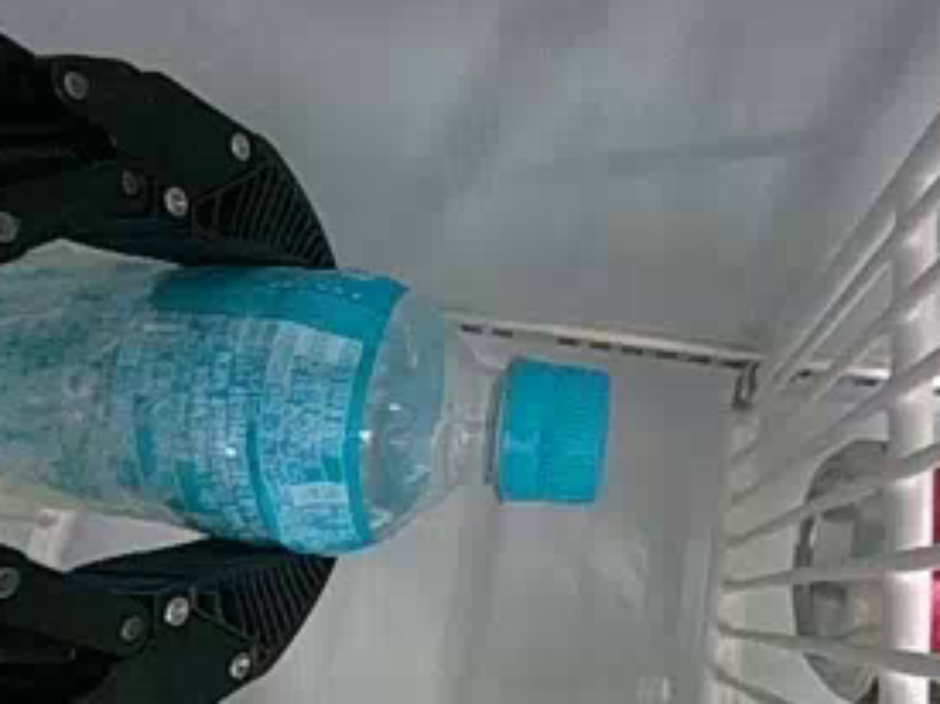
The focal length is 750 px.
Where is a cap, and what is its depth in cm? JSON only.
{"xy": [555, 394], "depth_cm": 16.5}
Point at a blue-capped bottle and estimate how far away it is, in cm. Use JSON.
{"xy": [261, 404], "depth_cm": 14.4}
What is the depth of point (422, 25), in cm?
15.4
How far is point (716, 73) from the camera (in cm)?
15.6
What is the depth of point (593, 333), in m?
0.311
